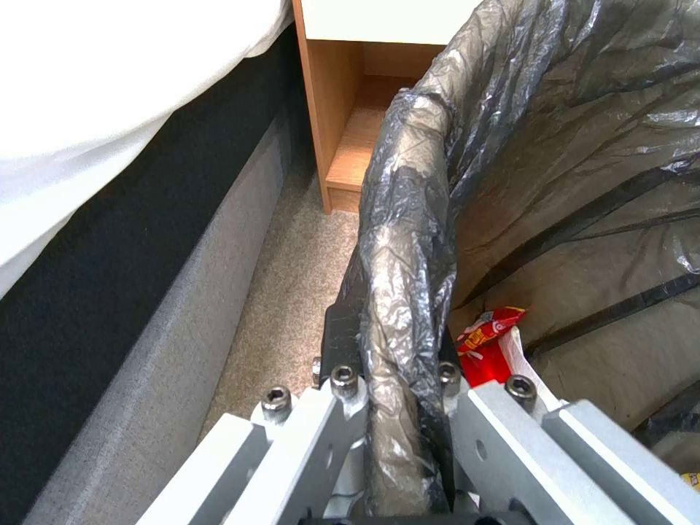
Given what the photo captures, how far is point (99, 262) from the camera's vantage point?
0.329m

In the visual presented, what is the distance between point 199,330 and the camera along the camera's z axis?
0.487 metres

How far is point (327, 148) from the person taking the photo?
698mm

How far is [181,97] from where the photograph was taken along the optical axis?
36.4cm

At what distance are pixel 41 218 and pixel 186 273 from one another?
191 millimetres

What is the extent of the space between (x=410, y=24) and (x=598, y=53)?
0.418m

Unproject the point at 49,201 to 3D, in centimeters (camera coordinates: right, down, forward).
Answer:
(-23.0, -3.4, 27.1)

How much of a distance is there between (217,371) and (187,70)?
1.088ft

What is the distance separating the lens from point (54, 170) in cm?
27.1

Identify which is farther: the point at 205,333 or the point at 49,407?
the point at 205,333

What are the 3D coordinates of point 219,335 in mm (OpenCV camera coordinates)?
(-199, 85, 547)

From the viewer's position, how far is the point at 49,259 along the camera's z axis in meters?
0.286

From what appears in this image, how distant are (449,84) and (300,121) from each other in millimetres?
755

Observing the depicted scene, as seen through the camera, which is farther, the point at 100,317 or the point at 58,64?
the point at 100,317

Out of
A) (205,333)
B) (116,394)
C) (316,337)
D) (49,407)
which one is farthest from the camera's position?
(316,337)

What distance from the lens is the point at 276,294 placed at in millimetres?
646

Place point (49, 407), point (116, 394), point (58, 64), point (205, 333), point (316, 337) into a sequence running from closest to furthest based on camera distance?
1. point (58, 64)
2. point (49, 407)
3. point (116, 394)
4. point (205, 333)
5. point (316, 337)

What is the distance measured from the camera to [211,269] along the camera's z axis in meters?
0.502

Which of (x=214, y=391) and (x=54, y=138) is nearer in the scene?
(x=54, y=138)

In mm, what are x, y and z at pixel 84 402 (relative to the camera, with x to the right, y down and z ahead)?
(-256, 102, 343)

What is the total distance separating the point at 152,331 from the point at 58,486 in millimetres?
133

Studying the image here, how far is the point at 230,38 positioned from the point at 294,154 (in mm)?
412

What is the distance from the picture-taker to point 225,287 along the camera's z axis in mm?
554
